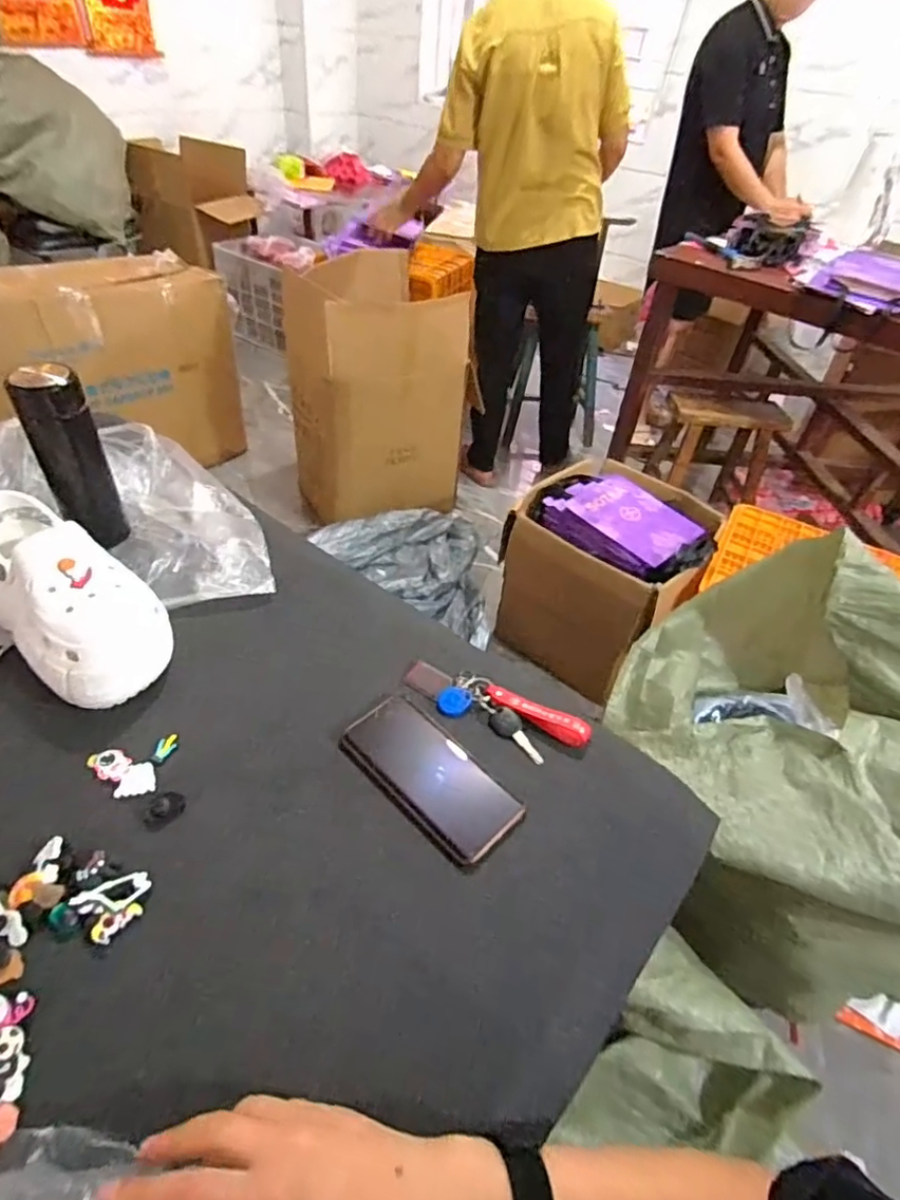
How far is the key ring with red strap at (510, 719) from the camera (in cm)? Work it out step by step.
Opposite edges: (404, 675), (584, 750)
Real size across the view: about 18.4 cm
Size in pixels = sqrt((584 - 404)^2 + (750 - 675)^2) = 195 px
Focal length: about 610 px
Distance = focal length * real size / size in pixels = 610 * 18.4 / 195 = 57.6 cm
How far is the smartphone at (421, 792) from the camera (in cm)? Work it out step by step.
Opposite edges: (363, 715), (498, 845)
Real size across the view: about 16.1 cm
Size in pixels = sqrt((498 - 363)^2 + (845 - 715)^2) = 187 px
Distance = focal length * real size / size in pixels = 610 * 16.1 / 187 = 52.5 cm
